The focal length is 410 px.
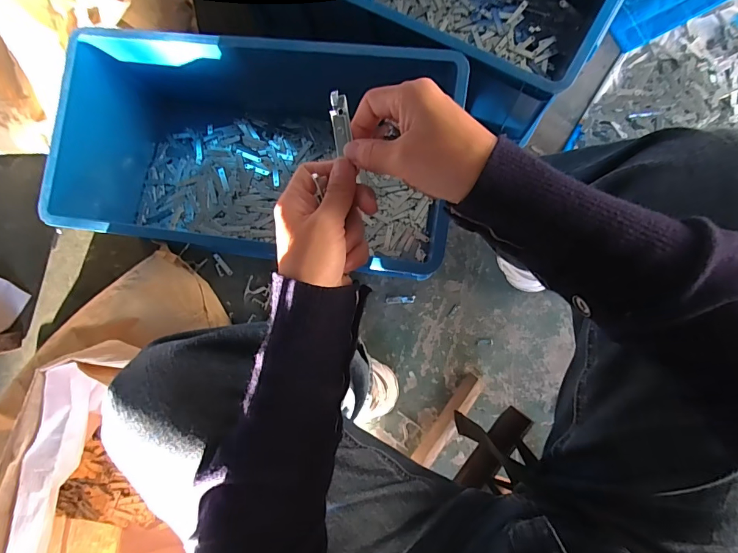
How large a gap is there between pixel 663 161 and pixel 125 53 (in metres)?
0.734

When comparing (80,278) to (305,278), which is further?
(80,278)

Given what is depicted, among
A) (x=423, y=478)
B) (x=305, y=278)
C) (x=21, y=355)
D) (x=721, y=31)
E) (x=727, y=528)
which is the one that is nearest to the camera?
(x=305, y=278)

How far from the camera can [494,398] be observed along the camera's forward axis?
0.706m

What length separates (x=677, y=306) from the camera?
205 millimetres

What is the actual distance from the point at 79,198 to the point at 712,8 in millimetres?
1116

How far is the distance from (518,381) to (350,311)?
533mm

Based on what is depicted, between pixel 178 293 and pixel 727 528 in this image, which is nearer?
pixel 727 528

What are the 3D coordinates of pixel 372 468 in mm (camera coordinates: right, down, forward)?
(3, 167, 356)

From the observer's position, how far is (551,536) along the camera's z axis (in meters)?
0.308

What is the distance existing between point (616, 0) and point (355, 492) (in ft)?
2.169

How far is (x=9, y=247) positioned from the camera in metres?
0.864

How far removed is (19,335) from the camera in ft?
2.721

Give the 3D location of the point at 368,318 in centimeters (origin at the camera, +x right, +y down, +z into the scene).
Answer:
(-0.2, 7.6, 74.4)

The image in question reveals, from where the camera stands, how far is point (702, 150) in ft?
0.842

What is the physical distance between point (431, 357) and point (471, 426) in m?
0.256

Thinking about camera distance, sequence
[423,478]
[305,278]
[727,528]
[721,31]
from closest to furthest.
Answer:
[305,278]
[727,528]
[423,478]
[721,31]

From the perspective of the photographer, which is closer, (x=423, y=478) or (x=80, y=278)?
(x=423, y=478)

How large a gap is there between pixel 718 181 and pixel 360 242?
22.0 cm

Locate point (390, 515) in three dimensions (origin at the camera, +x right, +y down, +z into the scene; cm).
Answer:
(1.9, 20.5, 35.0)

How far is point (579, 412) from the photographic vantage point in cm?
34.8

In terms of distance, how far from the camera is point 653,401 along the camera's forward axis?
0.957ft

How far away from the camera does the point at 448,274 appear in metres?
0.730
